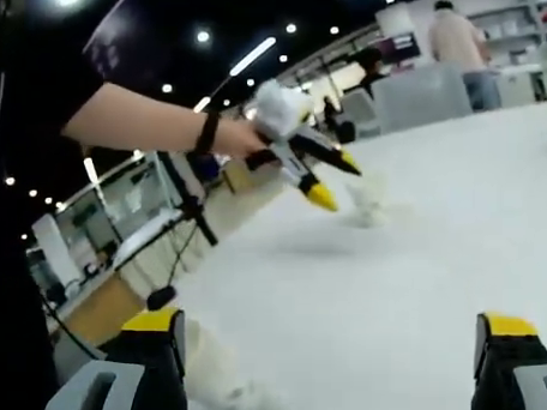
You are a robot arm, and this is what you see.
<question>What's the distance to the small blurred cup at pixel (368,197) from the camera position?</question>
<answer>Estimated at 16 in.</answer>
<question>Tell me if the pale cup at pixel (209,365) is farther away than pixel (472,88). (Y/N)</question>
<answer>N.</answer>
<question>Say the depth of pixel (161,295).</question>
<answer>The depth is 23 in.</answer>
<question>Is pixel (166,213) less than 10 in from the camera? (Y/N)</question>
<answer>N.</answer>
